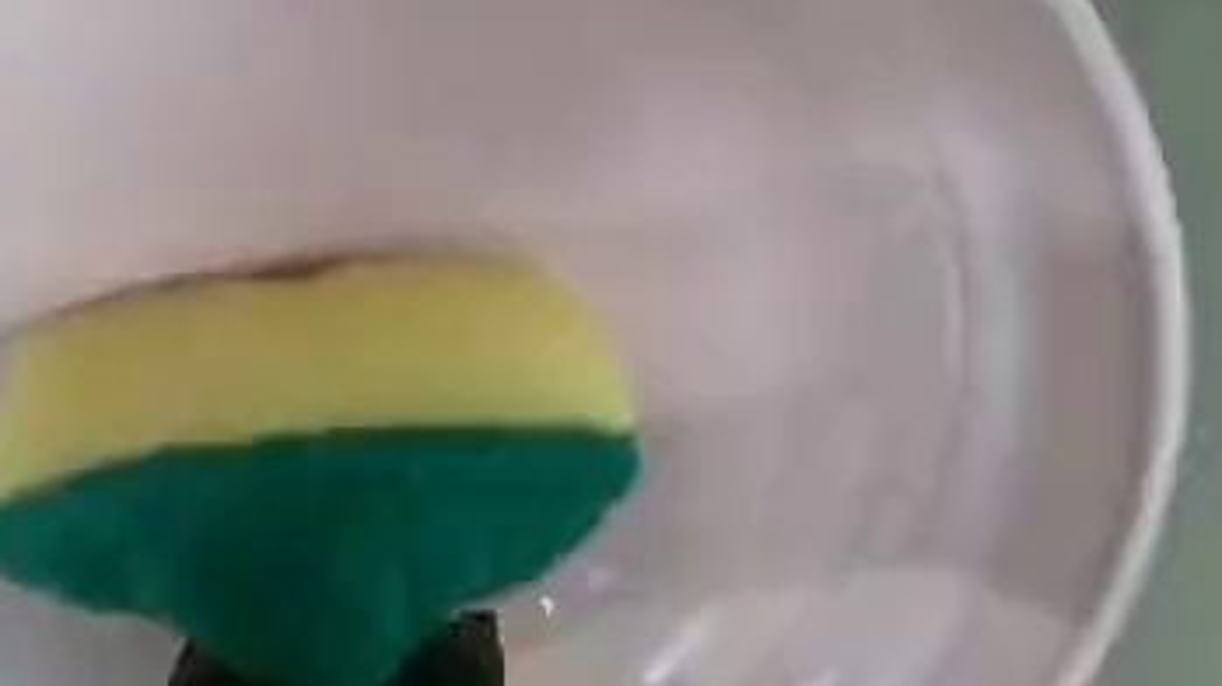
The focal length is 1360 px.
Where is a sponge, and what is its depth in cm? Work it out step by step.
Location: (306, 456)
Endpoints: (62, 315), (547, 566)
Size in the image = sqrt((547 - 62)**2 + (566 - 315)**2) = 546 px
Real size ~ 5.9 cm
Depth = focal length * real size / size in the image = 1360 * 5.9 / 546 = 14.7 cm
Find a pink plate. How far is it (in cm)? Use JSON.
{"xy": [768, 106], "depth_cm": 13.9}
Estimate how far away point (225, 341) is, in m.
0.145
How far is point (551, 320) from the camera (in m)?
0.148
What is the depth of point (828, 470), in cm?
16.1
